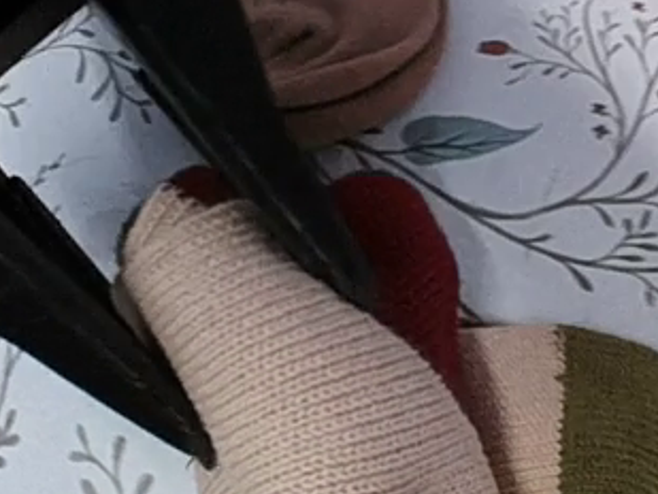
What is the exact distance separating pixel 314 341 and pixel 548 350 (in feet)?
0.161

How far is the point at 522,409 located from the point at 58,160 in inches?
5.31

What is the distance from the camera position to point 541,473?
0.339 feet

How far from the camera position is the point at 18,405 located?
0.152 metres

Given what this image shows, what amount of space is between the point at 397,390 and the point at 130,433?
0.078 m

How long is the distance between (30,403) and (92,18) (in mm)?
123

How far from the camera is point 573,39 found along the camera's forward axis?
0.575ft

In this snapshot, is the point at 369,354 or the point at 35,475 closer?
the point at 369,354

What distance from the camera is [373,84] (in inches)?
6.47

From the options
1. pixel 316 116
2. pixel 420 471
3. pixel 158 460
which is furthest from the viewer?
pixel 316 116

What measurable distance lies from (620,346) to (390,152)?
0.073 metres

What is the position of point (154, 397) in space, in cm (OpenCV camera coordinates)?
(-2.3, 2.0, 9.3)

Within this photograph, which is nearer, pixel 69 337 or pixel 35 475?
pixel 69 337

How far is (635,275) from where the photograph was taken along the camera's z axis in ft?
0.469

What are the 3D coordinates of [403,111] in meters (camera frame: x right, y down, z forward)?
(0.018, -0.033, 0.173)

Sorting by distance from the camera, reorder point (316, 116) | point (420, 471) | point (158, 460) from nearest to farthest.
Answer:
point (420, 471), point (158, 460), point (316, 116)

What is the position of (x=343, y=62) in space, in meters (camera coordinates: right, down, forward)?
(0.003, -0.042, 0.162)

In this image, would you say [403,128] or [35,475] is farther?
[403,128]

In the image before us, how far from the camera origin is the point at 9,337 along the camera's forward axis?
0.273 feet

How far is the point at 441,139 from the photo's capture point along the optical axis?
0.167m

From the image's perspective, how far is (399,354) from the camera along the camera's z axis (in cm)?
9.2

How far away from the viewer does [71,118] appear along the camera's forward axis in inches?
7.52

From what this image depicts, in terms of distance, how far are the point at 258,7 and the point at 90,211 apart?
7.0 cm
